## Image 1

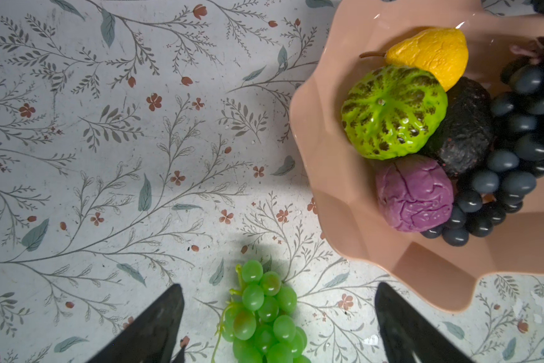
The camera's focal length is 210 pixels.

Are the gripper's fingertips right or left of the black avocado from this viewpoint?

left

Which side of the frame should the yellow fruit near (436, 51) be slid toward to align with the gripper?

left

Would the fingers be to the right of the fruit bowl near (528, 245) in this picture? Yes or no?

no

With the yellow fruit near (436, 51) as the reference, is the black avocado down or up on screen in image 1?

down

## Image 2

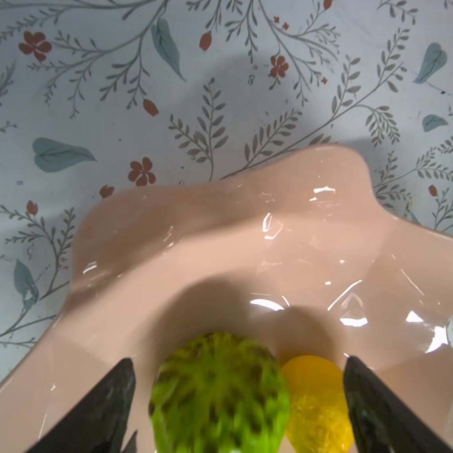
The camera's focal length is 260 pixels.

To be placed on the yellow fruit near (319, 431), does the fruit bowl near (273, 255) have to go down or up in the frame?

down

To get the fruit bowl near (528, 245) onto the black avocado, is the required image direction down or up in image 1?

up

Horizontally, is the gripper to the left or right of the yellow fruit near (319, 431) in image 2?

left

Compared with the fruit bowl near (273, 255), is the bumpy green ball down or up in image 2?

down

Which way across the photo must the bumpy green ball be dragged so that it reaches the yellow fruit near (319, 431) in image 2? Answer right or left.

right

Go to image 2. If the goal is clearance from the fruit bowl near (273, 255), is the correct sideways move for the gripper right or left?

left

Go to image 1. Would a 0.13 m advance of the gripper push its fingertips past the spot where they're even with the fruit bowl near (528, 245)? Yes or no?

yes

